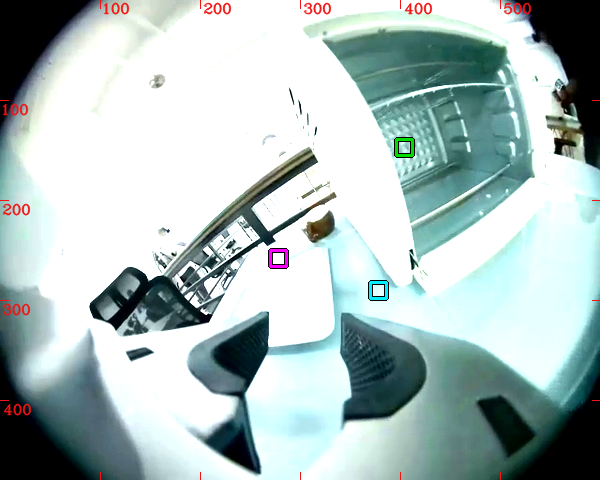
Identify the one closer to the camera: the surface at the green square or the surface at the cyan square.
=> The surface at the cyan square.
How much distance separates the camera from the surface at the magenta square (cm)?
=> 44.6 centimeters.
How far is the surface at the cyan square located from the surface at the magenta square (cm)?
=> 32.6 centimeters.
